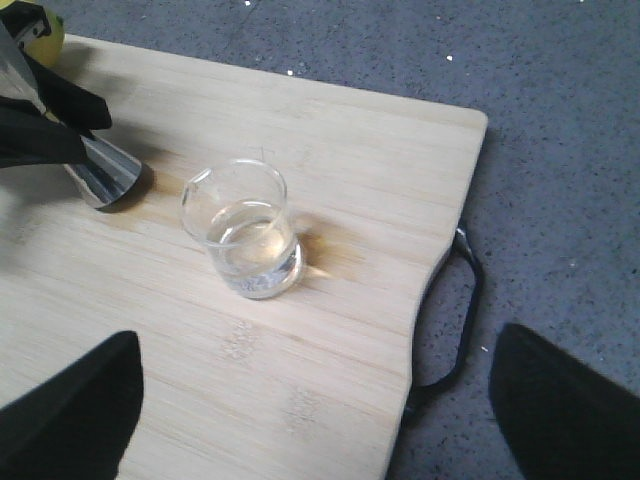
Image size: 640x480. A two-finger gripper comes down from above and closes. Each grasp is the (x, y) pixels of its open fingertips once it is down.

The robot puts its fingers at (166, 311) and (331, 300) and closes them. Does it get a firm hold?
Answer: No

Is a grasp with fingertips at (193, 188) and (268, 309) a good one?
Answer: Yes

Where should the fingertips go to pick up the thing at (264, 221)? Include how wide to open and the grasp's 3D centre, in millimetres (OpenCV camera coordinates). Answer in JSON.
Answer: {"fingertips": [[180, 264], [313, 204]], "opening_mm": 72, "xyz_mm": [-37, 2, 243]}

